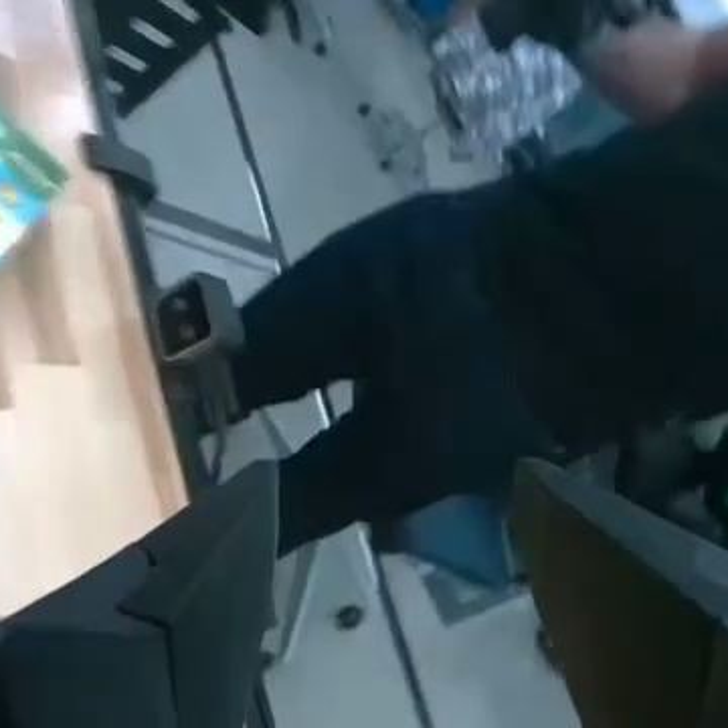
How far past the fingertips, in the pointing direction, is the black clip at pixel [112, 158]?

About 36.2cm.

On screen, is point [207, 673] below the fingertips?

Yes.

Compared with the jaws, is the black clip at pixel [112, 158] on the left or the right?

Left.

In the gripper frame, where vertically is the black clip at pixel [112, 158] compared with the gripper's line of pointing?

Up by 4.0cm.

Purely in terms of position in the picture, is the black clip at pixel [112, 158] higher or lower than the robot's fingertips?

Higher.

